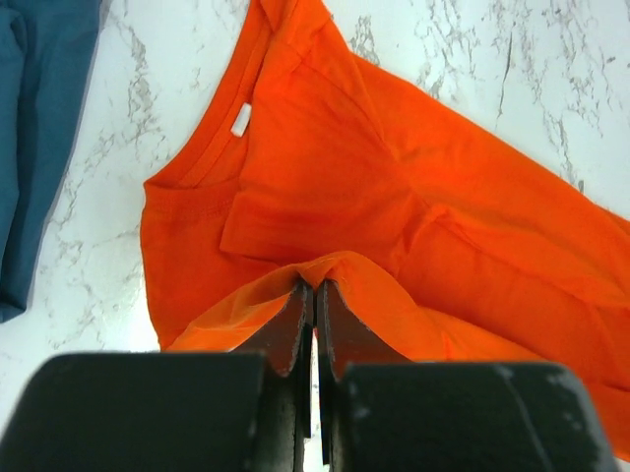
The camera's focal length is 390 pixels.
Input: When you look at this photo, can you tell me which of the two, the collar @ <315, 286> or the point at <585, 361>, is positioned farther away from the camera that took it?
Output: The point at <585, 361>.
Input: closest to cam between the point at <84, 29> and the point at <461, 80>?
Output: The point at <84, 29>.
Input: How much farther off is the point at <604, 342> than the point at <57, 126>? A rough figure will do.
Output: Approx. 12 centimetres.
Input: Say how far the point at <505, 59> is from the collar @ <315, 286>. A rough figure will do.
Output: Approx. 37 centimetres.
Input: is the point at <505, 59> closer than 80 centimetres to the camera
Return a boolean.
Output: True
